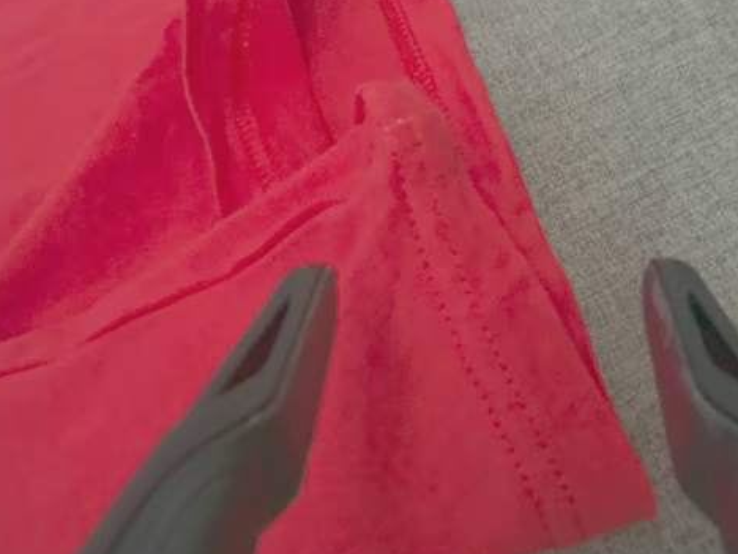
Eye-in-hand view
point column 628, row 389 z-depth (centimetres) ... 13.3
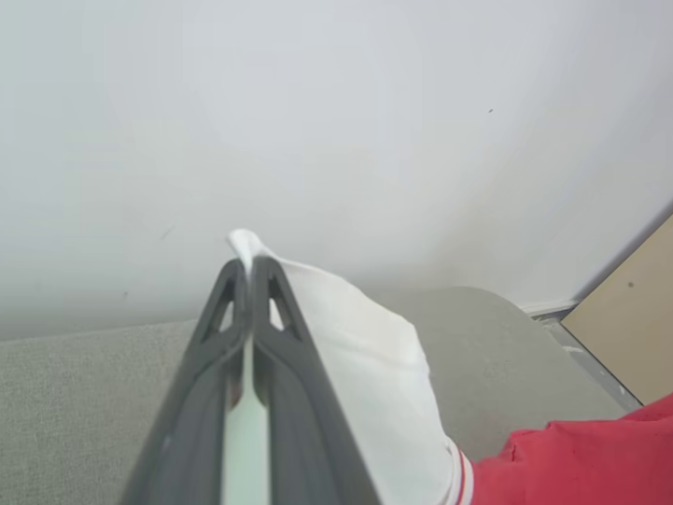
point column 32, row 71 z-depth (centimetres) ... 30.1
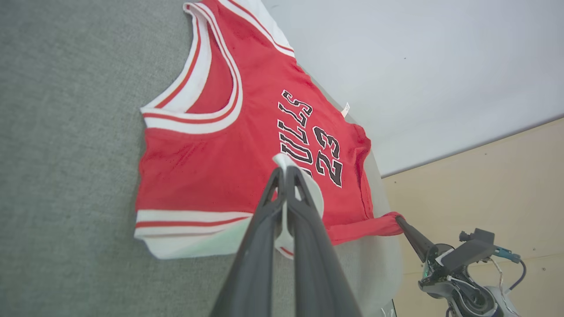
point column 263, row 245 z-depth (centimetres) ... 6.9
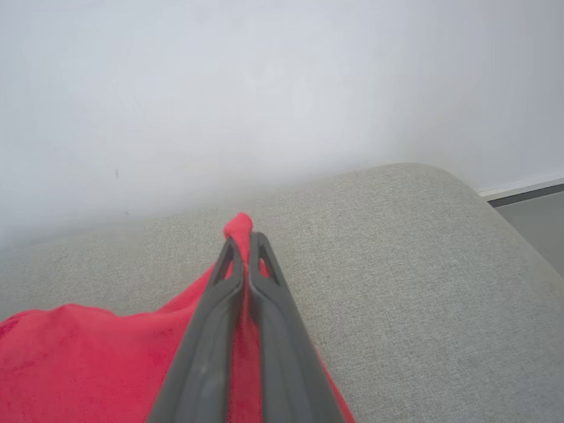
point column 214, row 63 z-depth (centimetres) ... 39.4
